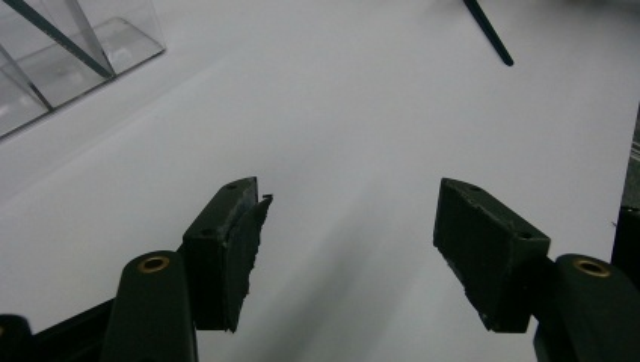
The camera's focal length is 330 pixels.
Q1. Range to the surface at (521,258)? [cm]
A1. 7.0

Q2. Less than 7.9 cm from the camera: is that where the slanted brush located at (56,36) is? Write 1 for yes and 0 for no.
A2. 0

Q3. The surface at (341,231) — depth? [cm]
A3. 17.7

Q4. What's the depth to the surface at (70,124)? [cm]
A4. 19.5

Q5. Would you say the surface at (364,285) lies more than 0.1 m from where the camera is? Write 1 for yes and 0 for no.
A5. 1

